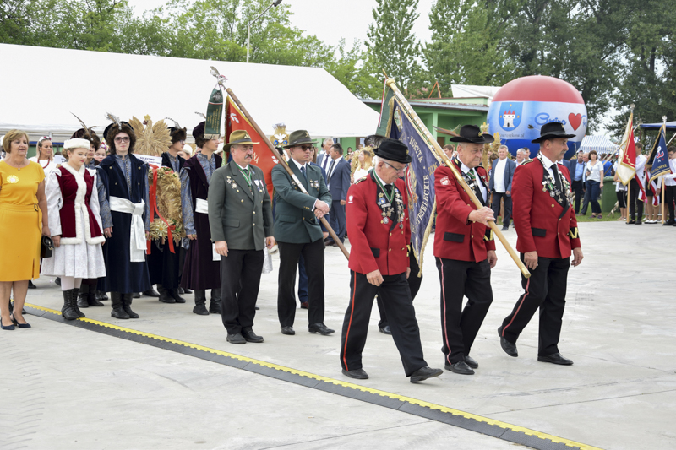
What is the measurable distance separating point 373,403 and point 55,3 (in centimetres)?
3865

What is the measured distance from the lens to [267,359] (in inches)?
244

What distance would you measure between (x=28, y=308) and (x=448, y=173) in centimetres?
554

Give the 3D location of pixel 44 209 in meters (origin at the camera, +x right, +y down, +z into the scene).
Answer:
(-3.05, -0.16, 7.64)

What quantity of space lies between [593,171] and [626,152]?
1768 mm

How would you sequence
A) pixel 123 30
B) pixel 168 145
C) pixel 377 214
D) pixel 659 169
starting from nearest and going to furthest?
pixel 377 214
pixel 168 145
pixel 659 169
pixel 123 30

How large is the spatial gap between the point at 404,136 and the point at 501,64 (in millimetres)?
52343

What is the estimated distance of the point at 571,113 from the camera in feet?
77.2

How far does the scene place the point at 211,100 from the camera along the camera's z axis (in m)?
7.82

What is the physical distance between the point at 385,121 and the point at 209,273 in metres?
2.94

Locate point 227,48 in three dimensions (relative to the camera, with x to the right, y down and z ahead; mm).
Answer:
(-6810, -10906, 45438)

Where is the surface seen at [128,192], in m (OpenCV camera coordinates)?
(-2.36, -0.36, 8.30)

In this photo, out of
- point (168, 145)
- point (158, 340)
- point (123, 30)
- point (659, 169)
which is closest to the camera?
point (158, 340)

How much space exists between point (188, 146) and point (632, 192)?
44.9ft

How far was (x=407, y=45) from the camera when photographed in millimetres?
53875

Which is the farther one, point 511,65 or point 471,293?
point 511,65

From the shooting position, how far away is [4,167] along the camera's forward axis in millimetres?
7320

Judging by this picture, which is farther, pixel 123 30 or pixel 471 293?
pixel 123 30

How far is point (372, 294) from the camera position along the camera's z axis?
5.57 meters

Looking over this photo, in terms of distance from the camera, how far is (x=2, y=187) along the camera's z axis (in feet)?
24.0

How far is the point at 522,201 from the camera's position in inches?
239

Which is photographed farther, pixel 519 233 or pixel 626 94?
pixel 626 94

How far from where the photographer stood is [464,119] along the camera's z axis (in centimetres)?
3553
